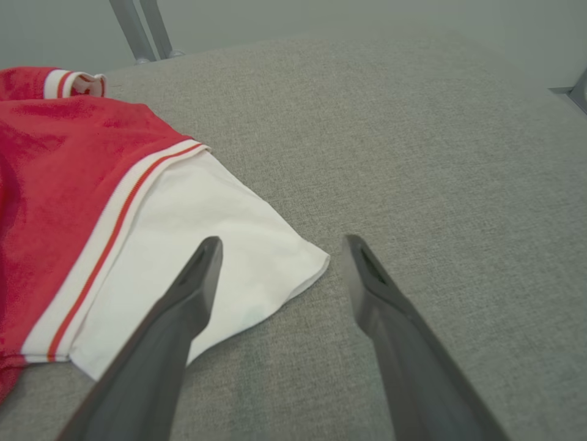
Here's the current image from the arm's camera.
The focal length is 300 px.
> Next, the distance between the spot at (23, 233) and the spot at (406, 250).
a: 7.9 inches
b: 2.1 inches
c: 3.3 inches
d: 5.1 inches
a
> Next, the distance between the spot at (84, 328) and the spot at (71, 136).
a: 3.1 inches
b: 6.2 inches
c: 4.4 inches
c
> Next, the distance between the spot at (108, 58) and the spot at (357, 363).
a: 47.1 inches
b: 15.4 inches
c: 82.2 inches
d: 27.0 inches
d
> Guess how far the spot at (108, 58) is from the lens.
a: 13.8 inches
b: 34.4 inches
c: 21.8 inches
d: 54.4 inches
c
